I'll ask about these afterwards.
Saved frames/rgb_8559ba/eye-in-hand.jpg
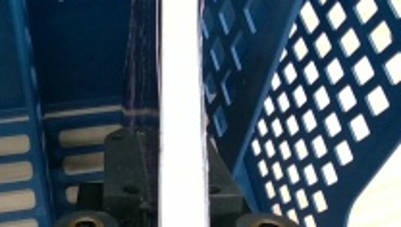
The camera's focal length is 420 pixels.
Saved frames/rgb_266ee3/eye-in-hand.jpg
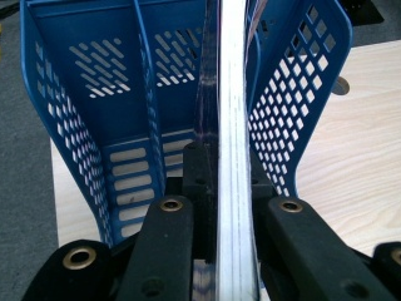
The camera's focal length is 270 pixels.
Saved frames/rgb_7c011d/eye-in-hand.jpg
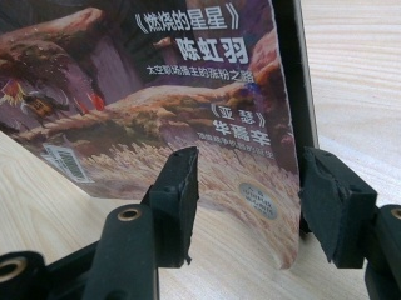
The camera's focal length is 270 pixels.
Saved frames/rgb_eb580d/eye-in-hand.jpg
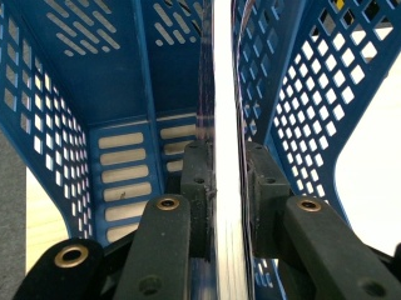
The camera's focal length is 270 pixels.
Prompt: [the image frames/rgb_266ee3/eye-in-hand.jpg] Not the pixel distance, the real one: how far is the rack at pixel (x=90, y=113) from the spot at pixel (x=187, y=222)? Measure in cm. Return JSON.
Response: {"answer_cm": 32.4}

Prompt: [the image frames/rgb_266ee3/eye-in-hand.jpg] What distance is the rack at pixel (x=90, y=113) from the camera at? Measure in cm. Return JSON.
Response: {"answer_cm": 35.2}

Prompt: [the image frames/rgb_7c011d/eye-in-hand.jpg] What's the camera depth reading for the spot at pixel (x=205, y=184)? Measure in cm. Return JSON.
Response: {"answer_cm": 16.0}

